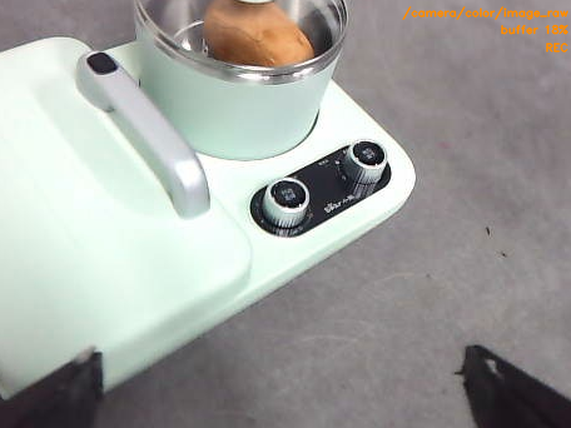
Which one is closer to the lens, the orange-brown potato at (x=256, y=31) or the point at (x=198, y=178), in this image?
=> the point at (x=198, y=178)
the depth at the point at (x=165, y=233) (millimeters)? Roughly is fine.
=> around 361 mm
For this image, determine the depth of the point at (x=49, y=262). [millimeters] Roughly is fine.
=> around 336 mm
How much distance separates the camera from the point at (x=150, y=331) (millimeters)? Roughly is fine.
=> around 328 mm
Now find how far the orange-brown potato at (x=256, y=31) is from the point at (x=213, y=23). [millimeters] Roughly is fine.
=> around 34 mm
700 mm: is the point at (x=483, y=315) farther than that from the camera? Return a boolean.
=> false
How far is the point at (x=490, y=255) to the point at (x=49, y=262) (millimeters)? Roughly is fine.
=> around 373 mm
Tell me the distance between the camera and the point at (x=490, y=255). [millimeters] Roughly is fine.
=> around 518 mm
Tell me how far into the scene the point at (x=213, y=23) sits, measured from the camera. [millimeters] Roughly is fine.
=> around 429 mm
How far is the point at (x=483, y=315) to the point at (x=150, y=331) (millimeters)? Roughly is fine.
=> around 289 mm
